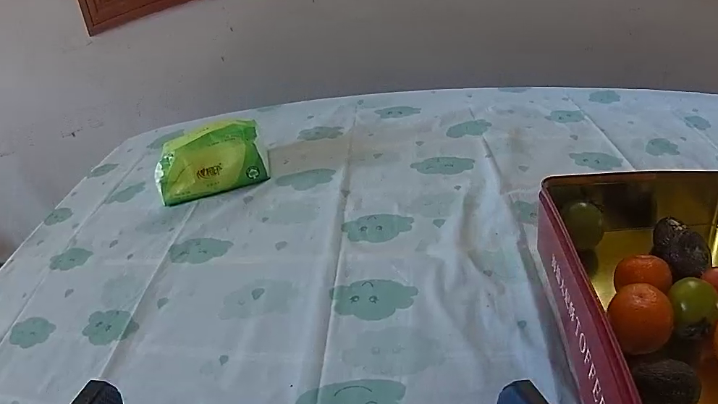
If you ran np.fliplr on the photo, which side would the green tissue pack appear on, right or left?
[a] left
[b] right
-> [b] right
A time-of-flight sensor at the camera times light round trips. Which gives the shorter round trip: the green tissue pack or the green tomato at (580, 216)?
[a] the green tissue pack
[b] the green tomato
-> [b] the green tomato
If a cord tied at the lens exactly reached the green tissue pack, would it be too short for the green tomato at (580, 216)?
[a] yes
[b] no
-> [b] no
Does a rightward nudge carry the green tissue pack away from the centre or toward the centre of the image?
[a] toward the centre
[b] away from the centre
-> [a] toward the centre
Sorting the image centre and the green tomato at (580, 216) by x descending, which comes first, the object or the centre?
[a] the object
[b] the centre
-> [a] the object
